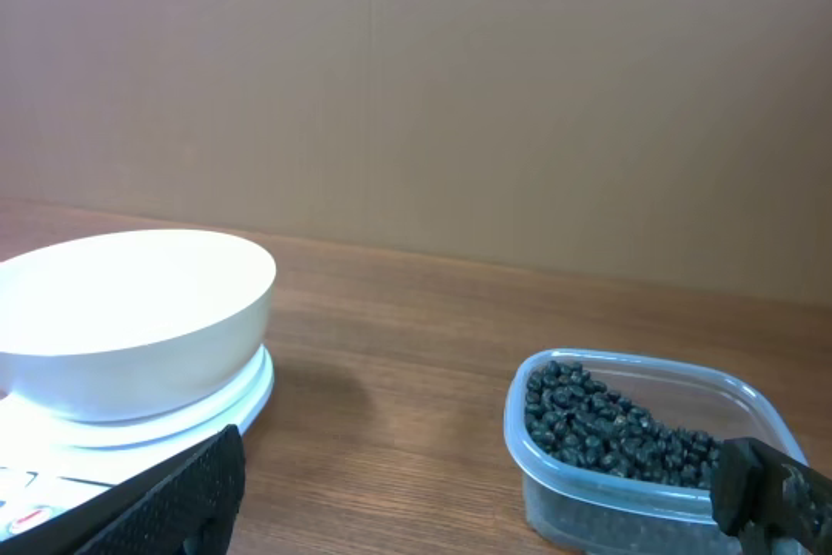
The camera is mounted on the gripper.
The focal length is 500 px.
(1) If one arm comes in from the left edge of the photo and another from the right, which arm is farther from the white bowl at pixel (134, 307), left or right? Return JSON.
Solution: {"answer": "right"}
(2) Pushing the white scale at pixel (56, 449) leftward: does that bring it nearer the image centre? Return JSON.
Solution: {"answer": "no"}
